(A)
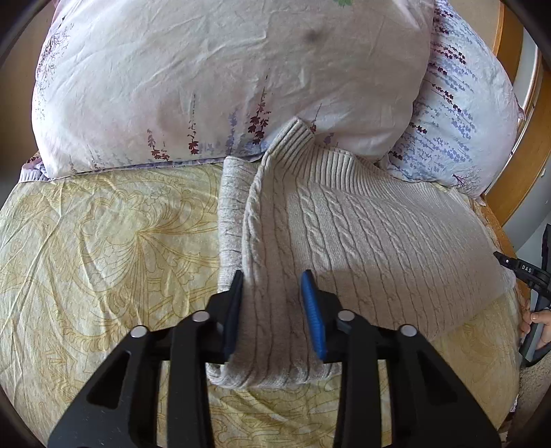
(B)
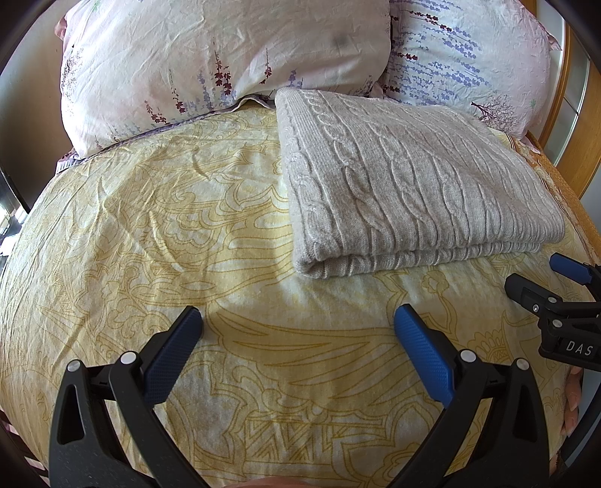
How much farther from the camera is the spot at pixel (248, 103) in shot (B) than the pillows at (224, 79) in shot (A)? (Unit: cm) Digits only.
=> 14.6
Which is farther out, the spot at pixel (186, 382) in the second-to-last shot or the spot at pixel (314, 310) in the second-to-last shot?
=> spot at pixel (314, 310) in the second-to-last shot
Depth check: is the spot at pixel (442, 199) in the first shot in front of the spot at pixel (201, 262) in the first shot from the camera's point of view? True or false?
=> False.
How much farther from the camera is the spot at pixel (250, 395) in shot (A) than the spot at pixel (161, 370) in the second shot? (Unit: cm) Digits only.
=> 3.1
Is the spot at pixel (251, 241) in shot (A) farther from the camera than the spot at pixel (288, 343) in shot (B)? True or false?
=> True.
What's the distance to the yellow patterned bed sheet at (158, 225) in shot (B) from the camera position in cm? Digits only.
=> 15.2
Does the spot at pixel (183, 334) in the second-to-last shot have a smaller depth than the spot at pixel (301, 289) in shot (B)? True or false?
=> True.
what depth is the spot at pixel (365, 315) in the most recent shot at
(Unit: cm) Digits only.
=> 11.2
